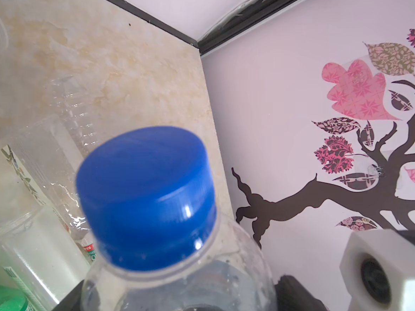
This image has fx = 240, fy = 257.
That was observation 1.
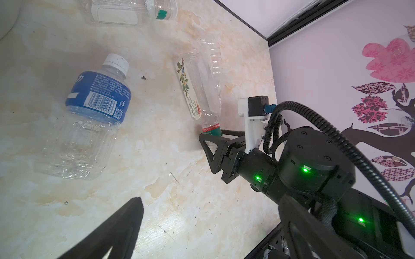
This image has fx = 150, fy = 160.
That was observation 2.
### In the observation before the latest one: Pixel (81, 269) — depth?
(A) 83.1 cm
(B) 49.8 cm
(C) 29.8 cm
(C) 29.8 cm

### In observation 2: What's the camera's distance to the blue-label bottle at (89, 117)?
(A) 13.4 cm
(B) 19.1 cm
(B) 19.1 cm

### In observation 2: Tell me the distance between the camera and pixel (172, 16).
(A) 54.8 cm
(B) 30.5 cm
(B) 30.5 cm

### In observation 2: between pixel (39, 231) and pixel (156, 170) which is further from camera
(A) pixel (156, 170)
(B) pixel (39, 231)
(A) pixel (156, 170)

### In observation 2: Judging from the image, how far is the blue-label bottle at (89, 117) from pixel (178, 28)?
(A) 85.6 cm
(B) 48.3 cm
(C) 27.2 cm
(C) 27.2 cm

